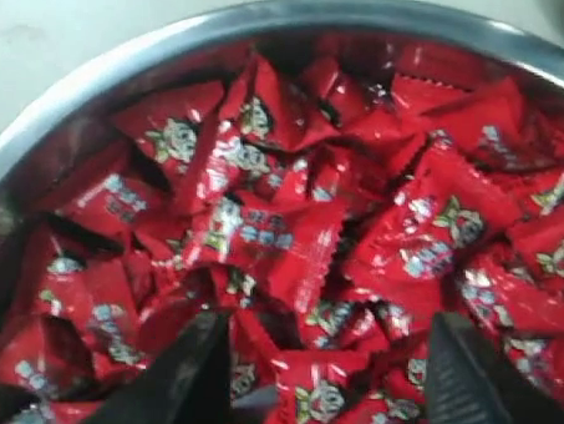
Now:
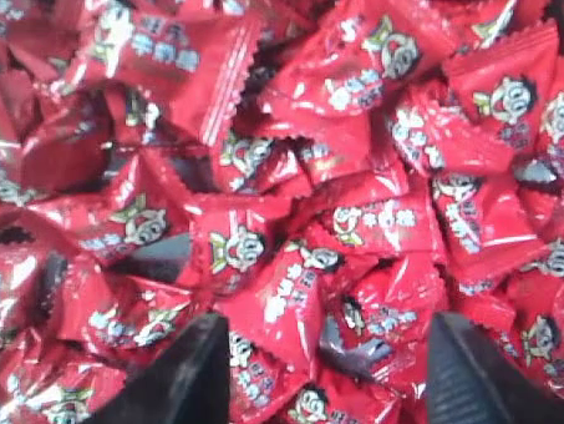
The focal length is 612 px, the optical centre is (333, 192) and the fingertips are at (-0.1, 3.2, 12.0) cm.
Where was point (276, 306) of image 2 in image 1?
out of view
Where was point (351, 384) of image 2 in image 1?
out of view
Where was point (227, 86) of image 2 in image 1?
[316, 261]
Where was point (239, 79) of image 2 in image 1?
[327, 254]
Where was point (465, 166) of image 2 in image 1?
[532, 323]
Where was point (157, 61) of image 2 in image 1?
[260, 245]
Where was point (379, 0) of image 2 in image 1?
[446, 182]
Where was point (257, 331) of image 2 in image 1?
out of view
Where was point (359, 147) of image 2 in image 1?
[432, 307]
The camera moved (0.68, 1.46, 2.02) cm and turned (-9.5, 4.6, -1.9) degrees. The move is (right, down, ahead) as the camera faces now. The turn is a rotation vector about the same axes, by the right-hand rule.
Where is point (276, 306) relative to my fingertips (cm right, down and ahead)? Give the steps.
Same point in image 1: out of view, so can't triangulate
Depth by eye ≈ 16.2 cm
Right of the camera = (x − centre x) × depth ÷ focal length = (276 − 333) × 16.2 ÷ 612 = -1.5 cm
Down from the camera = (y − centre y) × depth ÷ focal length = (306 − 192) × 16.2 ÷ 612 = 3.0 cm
Offset = (right, down, depth) − fingertips = (-1.5, 3.0, 16.2) − (-0.1, 3.2, 12.0) = (-1.4, -0.2, 4.2) cm
Between the fingers? no
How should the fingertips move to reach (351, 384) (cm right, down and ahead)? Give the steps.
Same point in image 1: out of view, so can't triangulate
Depth by eye ≈ 18.3 cm
Right of the camera = (x − centre x) × depth ÷ focal length = (351 − 333) × 18.3 ÷ 612 = 0.5 cm
Down from the camera = (y − centre y) × depth ÷ focal length = (384 − 192) × 18.3 ÷ 612 = 5.7 cm
Offset = (right, down, depth) − fingertips = (0.5, 5.7, 18.3) − (-0.1, 3.2, 12.0) = (0.6, 2.5, 6.3) cm
Between the fingers? no
